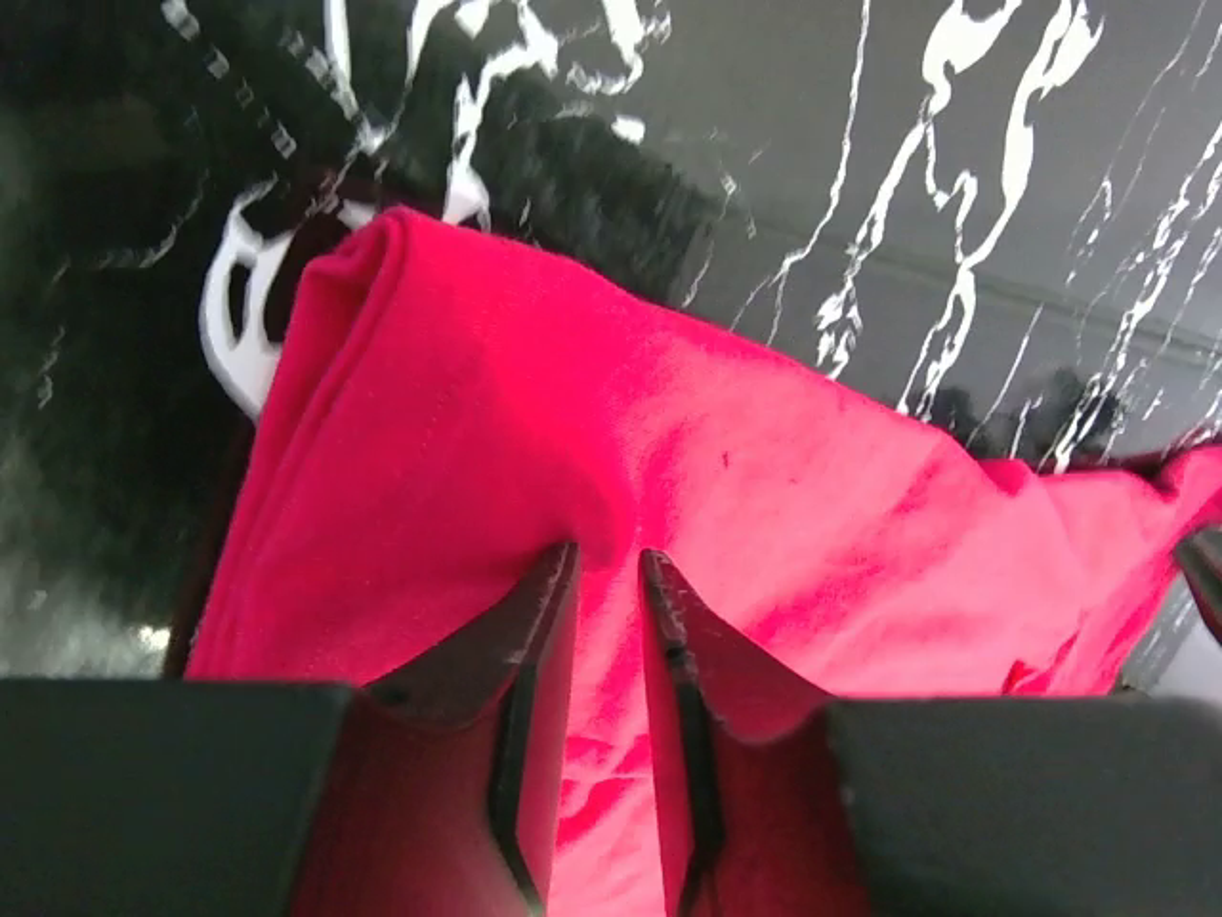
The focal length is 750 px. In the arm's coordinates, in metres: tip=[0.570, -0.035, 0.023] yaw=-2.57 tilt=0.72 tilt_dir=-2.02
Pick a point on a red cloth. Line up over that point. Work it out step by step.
Red cloth: pixel (482, 405)
Spot straight below the gripper: (604, 562)
Error right in the image: about -0.025 m
Error up in the image: about 0.042 m
Image right, in the arm's axes = (cos(yaw), sin(yaw)) = (cos(-2.57), sin(-2.57)) = (-0.841, -0.541)
Image up, in the arm's axes = (-sin(yaw), cos(yaw)) = (0.541, -0.841)
Move = error right * image right + error up * image up = -0.025 * (-0.841, -0.541) + 0.042 * (0.541, -0.841) = (0.044, -0.022) m
Goal = tip + move = (0.570, -0.035) + (0.044, -0.022) = (0.614, -0.057) m
Distance to move = sqrt(0.044^2 + (-0.022)^2) = 0.049 m
Lined up already (within 0.02 m)? 0.049 >= 0.02, so no
